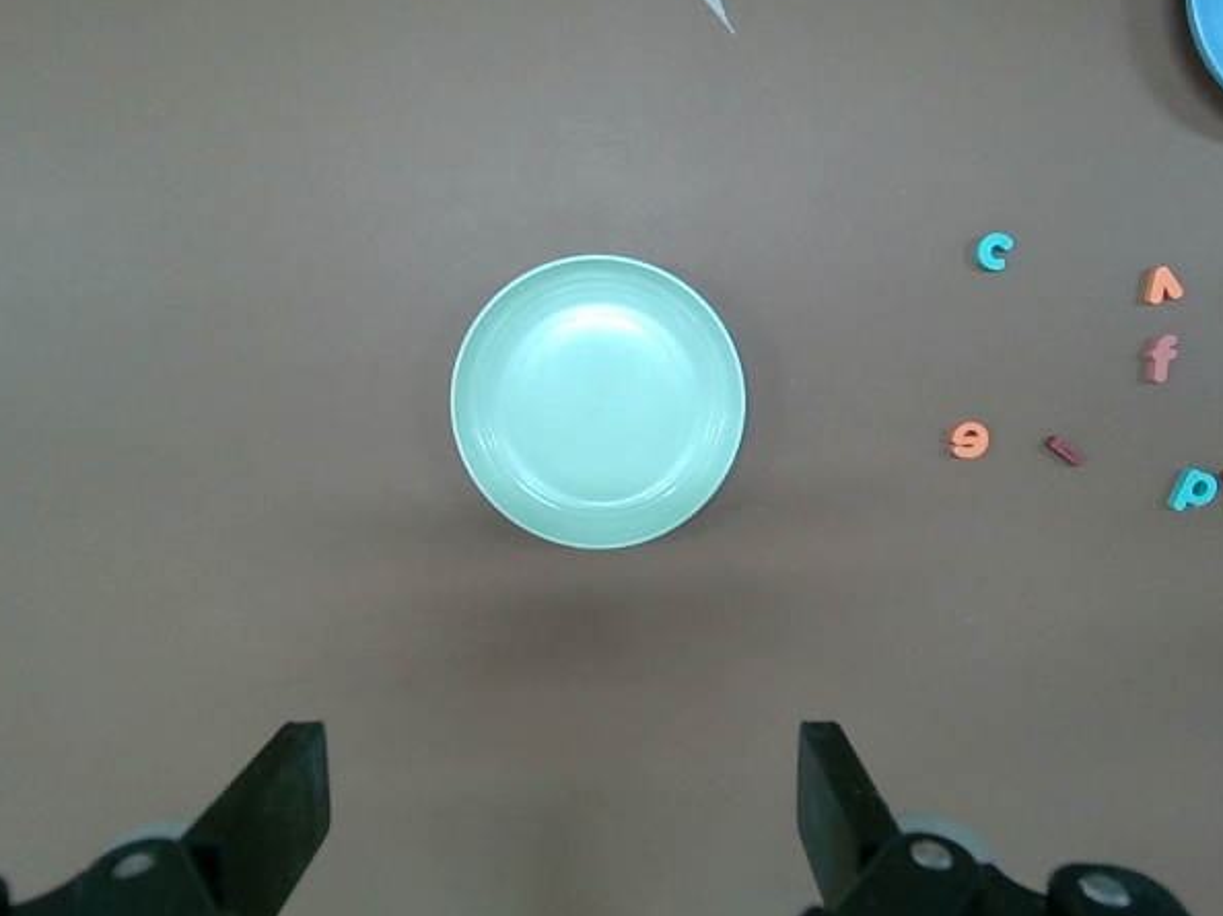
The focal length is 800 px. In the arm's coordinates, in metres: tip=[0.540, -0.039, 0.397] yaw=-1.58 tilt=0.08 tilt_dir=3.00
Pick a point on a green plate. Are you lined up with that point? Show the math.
Green plate: at (596, 400)
Spot straight below the gripper: (607, 431)
Gap right in the image: about -0.007 m
Gap up in the image: about 0.022 m
Image right, in the arm's axes = (cos(yaw), sin(yaw)) = (cos(-1.58), sin(-1.58)) = (-0.009, -1.000)
Image up, in the arm's axes = (-sin(yaw), cos(yaw)) = (1.000, -0.009)
Move = gap right * image right + gap up * image up = -0.007 * (-0.009, -1.000) + 0.022 * (1.000, -0.009) = (0.022, 0.007) m
Target = tip + move = (0.540, -0.039) + (0.022, 0.007) = (0.562, -0.032) m
Length of the move = sqrt(0.022^2 + 0.007^2) = 0.023 m
Lined up (within 0.02 m)? 0.023 >= 0.02, so no
